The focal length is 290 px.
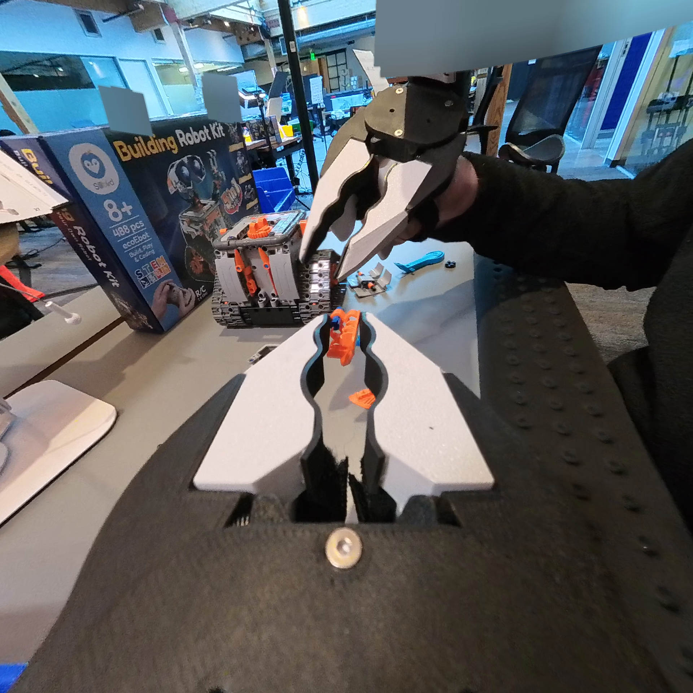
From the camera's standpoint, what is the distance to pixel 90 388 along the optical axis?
13.18 inches

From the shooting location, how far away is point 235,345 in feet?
1.185

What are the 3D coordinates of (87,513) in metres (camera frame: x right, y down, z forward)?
(-0.198, 0.128, 0.223)

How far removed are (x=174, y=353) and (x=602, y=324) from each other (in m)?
1.758

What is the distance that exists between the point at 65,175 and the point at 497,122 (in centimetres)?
412.5

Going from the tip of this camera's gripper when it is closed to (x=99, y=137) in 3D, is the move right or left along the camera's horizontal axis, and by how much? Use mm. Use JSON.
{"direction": "left", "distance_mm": 252}

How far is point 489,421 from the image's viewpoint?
7.8 cm

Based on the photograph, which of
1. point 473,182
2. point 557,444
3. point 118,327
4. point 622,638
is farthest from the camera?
point 118,327

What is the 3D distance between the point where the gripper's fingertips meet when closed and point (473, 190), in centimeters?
22.4

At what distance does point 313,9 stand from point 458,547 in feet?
24.955

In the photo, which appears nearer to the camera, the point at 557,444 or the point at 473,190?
the point at 557,444

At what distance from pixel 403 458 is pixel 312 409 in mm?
28

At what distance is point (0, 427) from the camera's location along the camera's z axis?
29.3 cm

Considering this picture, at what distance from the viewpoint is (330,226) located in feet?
0.773

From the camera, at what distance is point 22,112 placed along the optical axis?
4.522 m

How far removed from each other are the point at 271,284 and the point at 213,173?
244 millimetres

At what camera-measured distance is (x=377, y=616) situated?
0.042 metres

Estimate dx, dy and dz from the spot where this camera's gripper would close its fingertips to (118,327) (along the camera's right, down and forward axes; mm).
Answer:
(-339, -13, 279)

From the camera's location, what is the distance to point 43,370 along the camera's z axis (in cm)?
37.3

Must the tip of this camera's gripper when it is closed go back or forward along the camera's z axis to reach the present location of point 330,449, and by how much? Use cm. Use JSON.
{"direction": "forward", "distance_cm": 8.6}

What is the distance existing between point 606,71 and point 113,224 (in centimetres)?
549.2

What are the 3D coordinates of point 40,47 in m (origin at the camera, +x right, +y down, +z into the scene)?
(-4.891, -4.792, 4.654)

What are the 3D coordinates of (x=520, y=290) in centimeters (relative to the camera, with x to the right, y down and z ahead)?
(20.3, -6.6, 34.0)

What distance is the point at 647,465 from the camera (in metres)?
0.178

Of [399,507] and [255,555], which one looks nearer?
[255,555]

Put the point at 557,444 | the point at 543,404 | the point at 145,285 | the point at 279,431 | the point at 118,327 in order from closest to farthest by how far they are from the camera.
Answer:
the point at 279,431, the point at 557,444, the point at 543,404, the point at 145,285, the point at 118,327

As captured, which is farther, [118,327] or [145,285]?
[118,327]
